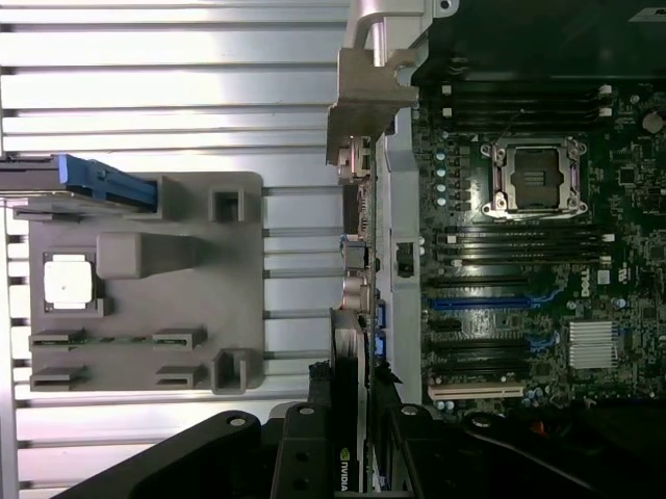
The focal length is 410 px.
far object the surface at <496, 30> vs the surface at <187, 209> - the surface at <187, 209>
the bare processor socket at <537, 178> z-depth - 382mm
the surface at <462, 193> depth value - 378mm
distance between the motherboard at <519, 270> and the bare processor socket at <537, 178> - 88mm
